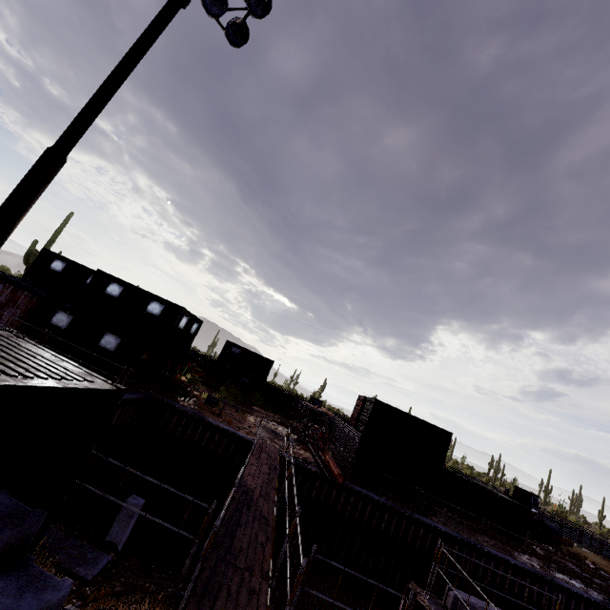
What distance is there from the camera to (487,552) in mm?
16297

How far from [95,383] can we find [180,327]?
1646 cm

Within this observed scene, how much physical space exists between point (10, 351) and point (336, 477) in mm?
16943

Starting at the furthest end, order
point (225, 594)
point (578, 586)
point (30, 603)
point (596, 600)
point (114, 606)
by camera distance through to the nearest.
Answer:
point (578, 586), point (596, 600), point (225, 594), point (114, 606), point (30, 603)

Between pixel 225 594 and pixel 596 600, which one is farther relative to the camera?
pixel 596 600

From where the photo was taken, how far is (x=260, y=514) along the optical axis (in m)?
8.79

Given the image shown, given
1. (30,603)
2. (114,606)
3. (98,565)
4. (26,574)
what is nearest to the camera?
(30,603)

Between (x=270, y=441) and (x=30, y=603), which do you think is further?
(x=270, y=441)

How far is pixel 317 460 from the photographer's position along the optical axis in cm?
1777

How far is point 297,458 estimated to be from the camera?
57.0 ft

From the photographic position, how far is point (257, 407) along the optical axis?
32250mm

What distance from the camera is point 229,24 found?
7.04 metres

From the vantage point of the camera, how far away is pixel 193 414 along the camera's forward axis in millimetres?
17156

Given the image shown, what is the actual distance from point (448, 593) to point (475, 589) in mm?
11159

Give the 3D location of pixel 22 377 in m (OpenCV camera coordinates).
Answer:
(-3.16, 0.82, 3.41)

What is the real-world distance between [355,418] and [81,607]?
2359cm

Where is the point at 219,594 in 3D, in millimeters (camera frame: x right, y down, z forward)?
(-1463, 4961, 5230)

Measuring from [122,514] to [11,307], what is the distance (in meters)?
12.2

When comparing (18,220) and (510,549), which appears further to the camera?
(510,549)

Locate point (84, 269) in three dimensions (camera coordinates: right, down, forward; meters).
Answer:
(-15.77, -2.55, 21.80)

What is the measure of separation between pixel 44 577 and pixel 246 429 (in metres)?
16.7

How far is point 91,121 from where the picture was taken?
5949mm

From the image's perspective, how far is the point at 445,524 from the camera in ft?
58.8
